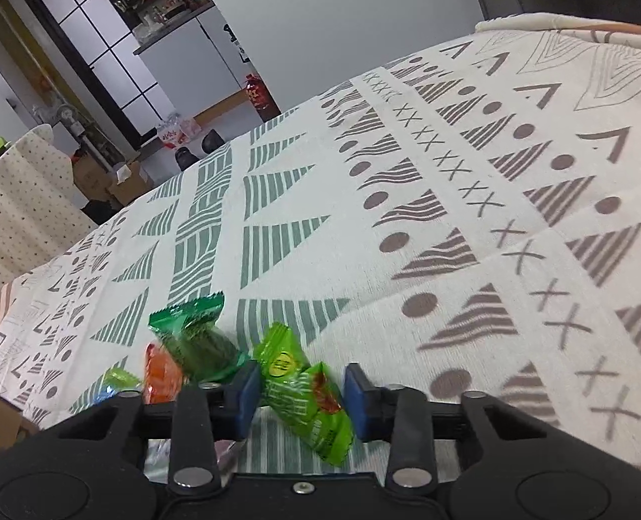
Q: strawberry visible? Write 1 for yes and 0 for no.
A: 0
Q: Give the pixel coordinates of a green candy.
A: <303, 395>
